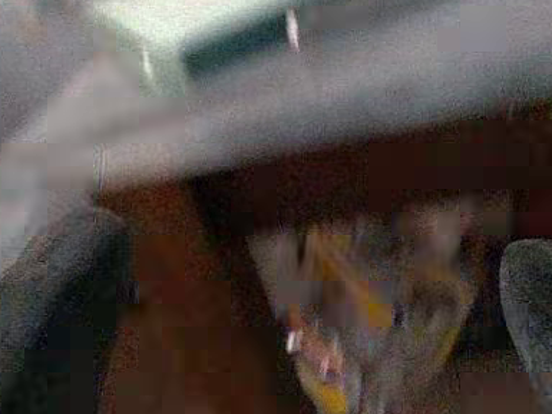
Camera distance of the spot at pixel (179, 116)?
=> 0.29 m
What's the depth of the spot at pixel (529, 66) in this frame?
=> 0.24 m
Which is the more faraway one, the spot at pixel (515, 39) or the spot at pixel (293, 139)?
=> the spot at pixel (293, 139)
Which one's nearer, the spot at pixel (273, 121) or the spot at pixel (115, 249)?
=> the spot at pixel (115, 249)
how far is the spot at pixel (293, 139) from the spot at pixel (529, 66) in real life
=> 0.11 m
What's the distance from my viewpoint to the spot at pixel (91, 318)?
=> 0.08 m
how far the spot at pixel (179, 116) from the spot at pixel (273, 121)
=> 0.05 m
